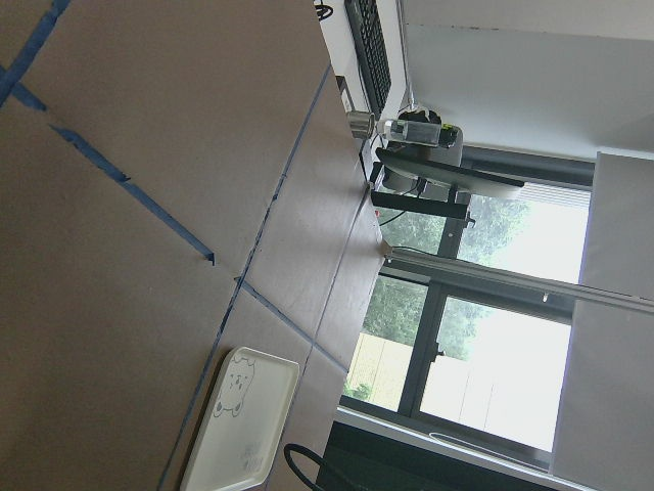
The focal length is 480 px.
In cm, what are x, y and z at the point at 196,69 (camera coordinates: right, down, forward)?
(-13.3, -18.3, 48.5)

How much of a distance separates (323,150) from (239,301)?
326 millimetres

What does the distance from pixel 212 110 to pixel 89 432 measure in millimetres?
347

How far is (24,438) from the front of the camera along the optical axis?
37.9 cm

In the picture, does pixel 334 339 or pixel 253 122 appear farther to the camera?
pixel 334 339

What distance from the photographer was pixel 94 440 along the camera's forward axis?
456 mm

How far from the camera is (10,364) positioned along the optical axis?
355 millimetres

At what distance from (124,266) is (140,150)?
4.27 inches

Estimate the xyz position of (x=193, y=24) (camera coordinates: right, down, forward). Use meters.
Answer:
(-0.131, -0.220, 0.466)

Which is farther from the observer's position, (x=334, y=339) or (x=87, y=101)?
(x=334, y=339)

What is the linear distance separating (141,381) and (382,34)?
1212 millimetres

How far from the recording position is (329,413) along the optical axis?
126.6 cm

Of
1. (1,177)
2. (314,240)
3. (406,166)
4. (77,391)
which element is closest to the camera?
(1,177)

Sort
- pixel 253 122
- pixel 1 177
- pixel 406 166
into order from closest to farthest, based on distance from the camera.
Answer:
1. pixel 1 177
2. pixel 253 122
3. pixel 406 166

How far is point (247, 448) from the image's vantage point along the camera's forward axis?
0.804 metres

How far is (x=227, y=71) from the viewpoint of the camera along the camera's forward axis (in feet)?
1.751

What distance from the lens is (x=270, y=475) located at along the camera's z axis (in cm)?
93.7

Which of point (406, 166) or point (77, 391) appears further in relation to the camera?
point (406, 166)

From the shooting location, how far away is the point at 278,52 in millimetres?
632

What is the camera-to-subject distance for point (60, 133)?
356mm

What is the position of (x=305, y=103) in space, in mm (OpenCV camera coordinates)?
(-35, -224, 738)

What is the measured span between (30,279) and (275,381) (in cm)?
55.9
